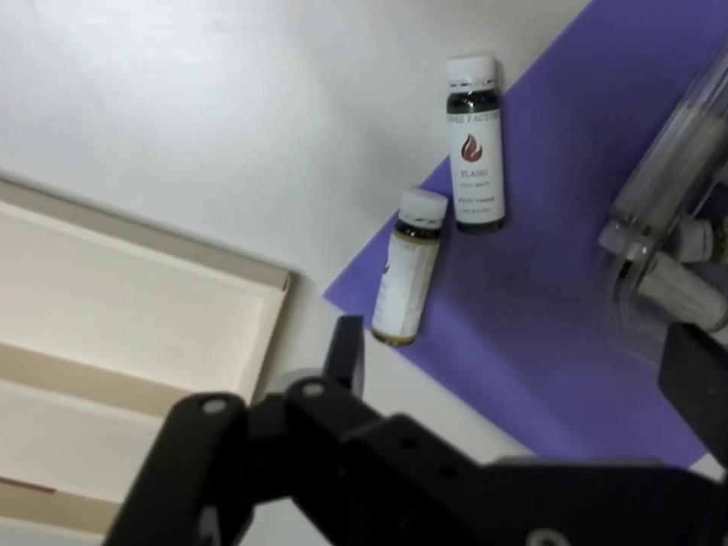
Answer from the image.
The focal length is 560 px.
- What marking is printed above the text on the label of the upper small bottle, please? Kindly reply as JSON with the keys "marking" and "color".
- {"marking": "flame or droplet shape", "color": "red"}
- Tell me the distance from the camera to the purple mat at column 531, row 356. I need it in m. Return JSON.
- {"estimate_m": 0.31}
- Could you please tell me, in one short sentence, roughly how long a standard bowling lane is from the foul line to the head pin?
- It is about 18.3 metres, or 60 feet, long.
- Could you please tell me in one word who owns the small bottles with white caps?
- Unknown
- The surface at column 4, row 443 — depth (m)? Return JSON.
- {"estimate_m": 0.33}
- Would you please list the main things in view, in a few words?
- Small bottles, purple sheet, clear container, cream tray, black gripper
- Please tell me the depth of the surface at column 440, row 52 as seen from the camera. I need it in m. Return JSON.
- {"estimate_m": 0.25}
